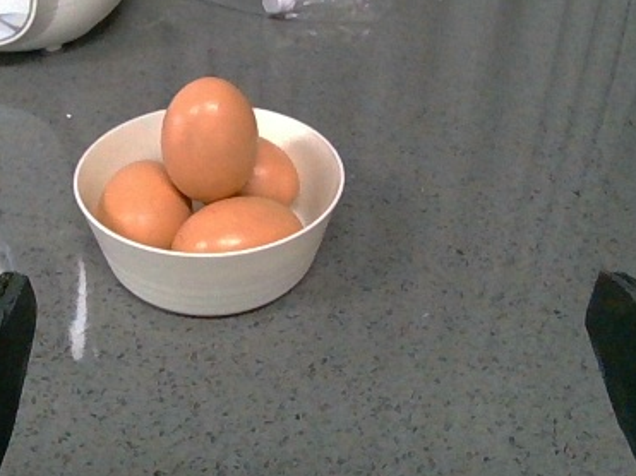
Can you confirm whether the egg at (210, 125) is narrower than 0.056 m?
Yes
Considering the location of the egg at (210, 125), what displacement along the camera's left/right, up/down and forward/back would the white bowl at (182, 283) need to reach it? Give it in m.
Right: 0.010 m; up: 0.063 m; forward: 0.012 m
